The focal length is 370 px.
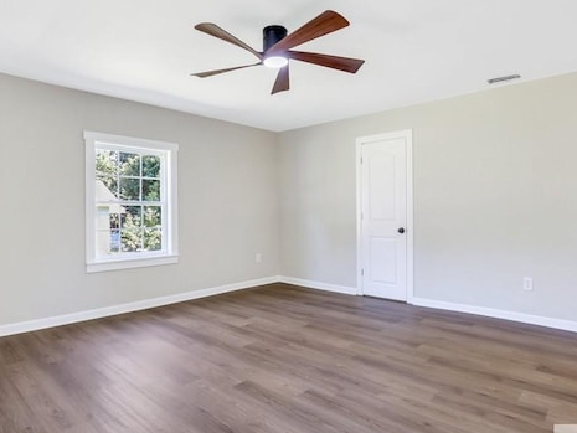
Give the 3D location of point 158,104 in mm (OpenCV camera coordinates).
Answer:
(-1638, -1403, 4585)

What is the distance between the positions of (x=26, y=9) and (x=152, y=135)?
7.38ft

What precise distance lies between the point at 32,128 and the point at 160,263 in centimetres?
205

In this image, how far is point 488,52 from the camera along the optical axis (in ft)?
10.2

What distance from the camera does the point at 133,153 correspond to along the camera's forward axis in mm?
4540

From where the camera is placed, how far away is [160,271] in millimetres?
4740

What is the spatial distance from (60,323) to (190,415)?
98.5 inches

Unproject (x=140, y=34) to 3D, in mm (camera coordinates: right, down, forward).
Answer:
(-1109, -1368, 2733)

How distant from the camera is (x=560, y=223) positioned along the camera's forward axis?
12.0 ft

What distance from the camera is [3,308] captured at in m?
3.53

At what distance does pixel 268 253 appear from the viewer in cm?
614

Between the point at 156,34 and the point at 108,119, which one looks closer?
the point at 156,34

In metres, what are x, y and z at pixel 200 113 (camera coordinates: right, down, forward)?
(-1.21, -1.42, 5.03)

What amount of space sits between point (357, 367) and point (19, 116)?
3.95 metres

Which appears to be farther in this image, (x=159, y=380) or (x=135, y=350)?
(x=135, y=350)

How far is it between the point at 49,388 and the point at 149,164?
2901 mm

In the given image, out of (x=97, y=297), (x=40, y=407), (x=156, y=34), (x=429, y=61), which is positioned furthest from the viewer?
(x=97, y=297)

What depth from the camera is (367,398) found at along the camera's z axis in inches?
92.7

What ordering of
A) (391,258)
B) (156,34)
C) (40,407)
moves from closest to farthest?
(40,407)
(156,34)
(391,258)

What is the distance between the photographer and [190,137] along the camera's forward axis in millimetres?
5029

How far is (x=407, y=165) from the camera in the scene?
4.72 meters

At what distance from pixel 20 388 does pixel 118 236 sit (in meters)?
2.18

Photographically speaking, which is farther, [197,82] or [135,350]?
[197,82]
